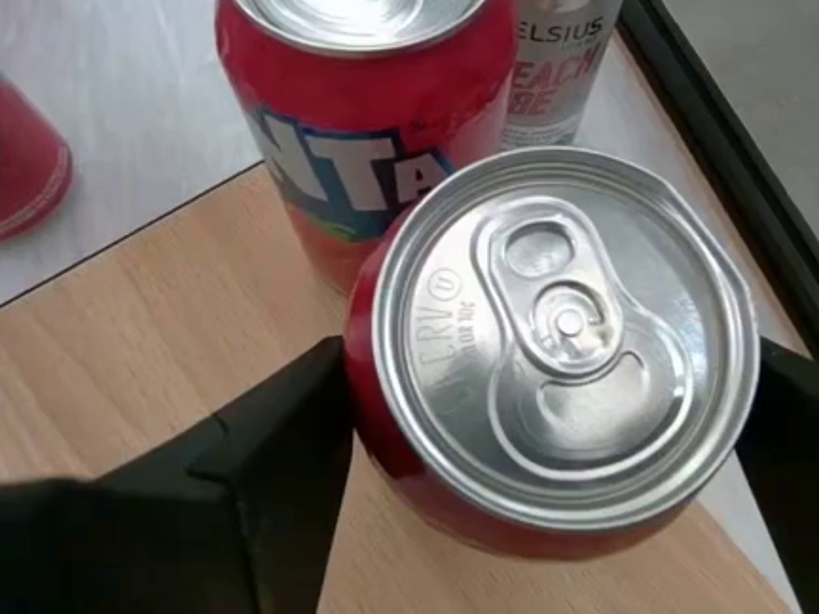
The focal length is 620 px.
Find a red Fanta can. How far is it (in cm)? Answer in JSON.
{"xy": [366, 36], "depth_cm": 11.4}
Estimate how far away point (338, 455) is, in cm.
9.1
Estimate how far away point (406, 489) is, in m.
0.089
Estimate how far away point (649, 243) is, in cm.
9.4
